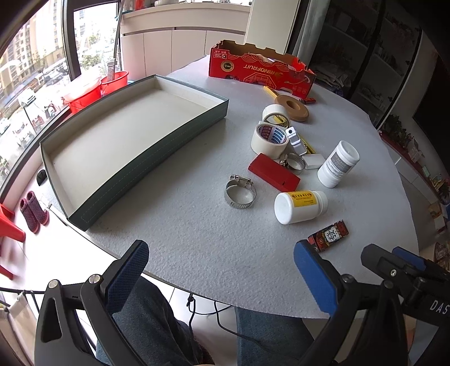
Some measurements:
Question: Which side of the image would the shallow green tray at pixel (146, 166) move toward on its way to the red cardboard fruit box at pixel (261, 69), the left or the right? Format: JSON
Answer: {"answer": "right"}

Question: In comparison with the brown disc at pixel (291, 104), is the shallow green tray at pixel (146, 166) positioned left or right in the photo? Format: JSON
Answer: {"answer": "left"}

Question: Locate the upright white bottle at pixel (337, 164) first; is the red cardboard fruit box at pixel (261, 69) on its left or right side in the image? Format: JSON
Answer: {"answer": "left"}

Question: Picture-wise, does getting the yellow label at pixel (300, 202) to the brown disc at pixel (291, 104) require moving it down or up? Format: JSON
Answer: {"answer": "up"}

Question: The upright white bottle at pixel (337, 164) is where the hose clamp at pixel (240, 192) has to end up. Which way does it move, left or right? Format: JSON
Answer: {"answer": "right"}

Question: In terms of the image's left and right, which way does the red flat box at pixel (274, 175) go to reach the shallow green tray at pixel (146, 166)? Format: JSON
Answer: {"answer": "left"}

